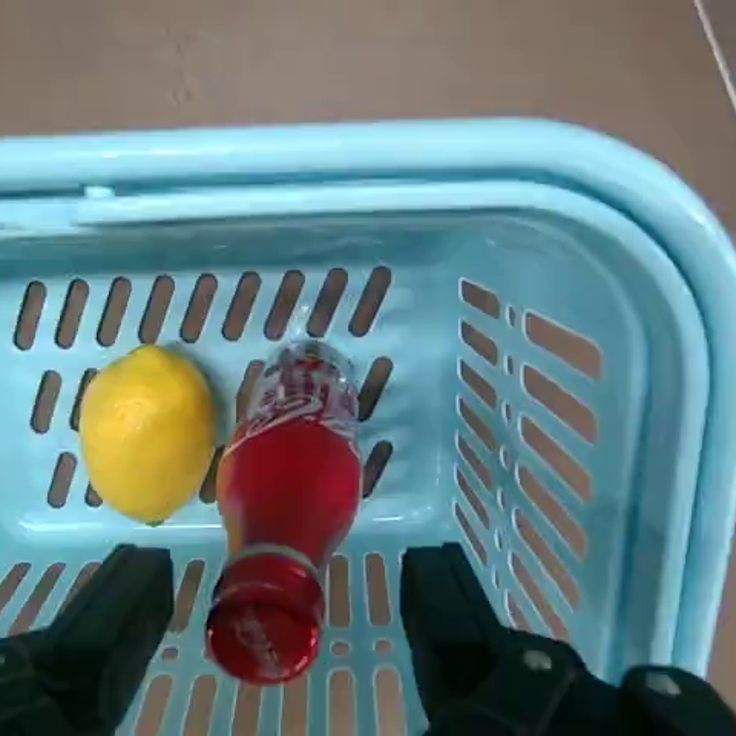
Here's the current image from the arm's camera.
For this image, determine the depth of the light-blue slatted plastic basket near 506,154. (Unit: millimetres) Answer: 113 mm
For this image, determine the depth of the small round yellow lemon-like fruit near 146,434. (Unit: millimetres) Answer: 265 mm
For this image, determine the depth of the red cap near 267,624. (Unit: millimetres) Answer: 137 mm
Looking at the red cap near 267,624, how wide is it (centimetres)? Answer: 2.6 cm
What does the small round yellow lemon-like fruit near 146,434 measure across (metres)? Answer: 0.064 m
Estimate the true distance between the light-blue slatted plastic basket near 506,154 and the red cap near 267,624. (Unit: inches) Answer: 4.5 in
